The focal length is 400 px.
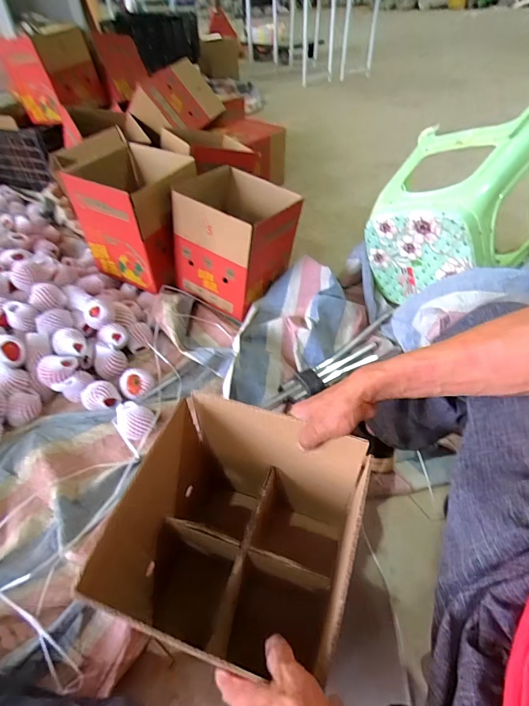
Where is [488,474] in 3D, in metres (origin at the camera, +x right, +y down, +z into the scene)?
(0.235, 0.127, 0.415)

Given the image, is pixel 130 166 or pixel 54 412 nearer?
pixel 54 412

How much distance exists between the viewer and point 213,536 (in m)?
0.534

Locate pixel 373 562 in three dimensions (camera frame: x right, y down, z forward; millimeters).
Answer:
(193, 372, 701)

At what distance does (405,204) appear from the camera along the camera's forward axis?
1022 mm

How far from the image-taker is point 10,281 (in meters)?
1.027

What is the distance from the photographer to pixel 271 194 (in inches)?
47.12

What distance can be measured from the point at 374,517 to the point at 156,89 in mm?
1745

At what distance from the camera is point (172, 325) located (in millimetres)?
1038

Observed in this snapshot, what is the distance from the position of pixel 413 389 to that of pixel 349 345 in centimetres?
62.9

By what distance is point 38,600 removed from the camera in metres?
0.621

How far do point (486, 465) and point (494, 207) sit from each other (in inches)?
30.17

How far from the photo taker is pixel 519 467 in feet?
1.344

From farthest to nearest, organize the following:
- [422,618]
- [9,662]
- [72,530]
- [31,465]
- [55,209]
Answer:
[55,209] → [31,465] → [72,530] → [422,618] → [9,662]

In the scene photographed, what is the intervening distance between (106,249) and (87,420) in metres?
0.527

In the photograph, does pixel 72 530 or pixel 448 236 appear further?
pixel 448 236

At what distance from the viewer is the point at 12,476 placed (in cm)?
80.2

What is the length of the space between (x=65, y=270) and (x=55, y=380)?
0.360 metres

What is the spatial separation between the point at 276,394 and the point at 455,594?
587mm

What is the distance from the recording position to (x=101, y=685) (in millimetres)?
544

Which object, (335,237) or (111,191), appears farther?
(335,237)

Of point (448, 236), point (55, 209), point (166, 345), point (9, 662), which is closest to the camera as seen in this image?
point (9, 662)

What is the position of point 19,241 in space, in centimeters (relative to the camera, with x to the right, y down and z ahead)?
(-84.2, -38.5, 135.9)
